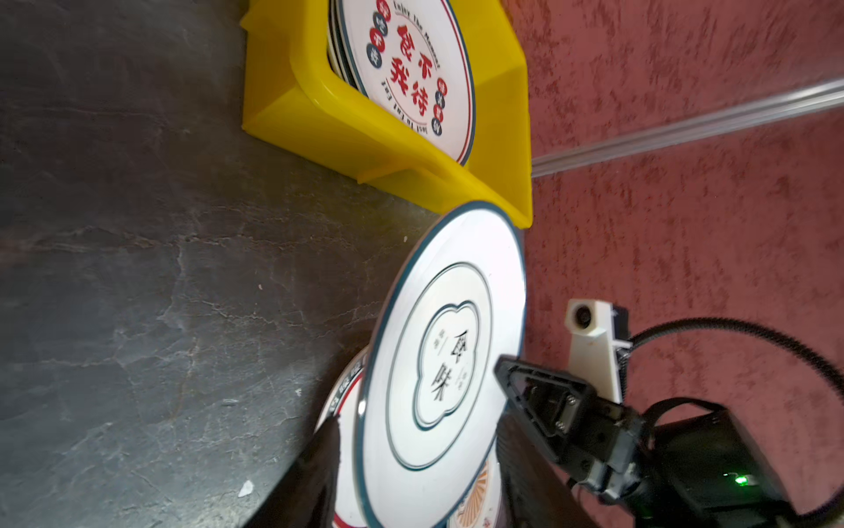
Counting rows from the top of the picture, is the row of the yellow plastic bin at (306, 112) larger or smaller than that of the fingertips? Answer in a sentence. The row number is smaller for the yellow plastic bin at (306, 112).
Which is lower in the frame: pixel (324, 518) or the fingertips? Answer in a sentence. In the frame, pixel (324, 518) appears lower than the fingertips.
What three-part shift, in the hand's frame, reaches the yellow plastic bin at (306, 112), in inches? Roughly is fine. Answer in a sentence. The arm brings its fingertips to the yellow plastic bin at (306, 112) by translating the gripper 3 in left, 3 in up and 5 in forward.
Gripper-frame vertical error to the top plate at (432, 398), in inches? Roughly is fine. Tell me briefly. You'd move 2 in down.
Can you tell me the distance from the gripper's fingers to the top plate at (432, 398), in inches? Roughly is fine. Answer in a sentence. The top plate at (432, 398) is located 3 in from the end effector's fingertips.
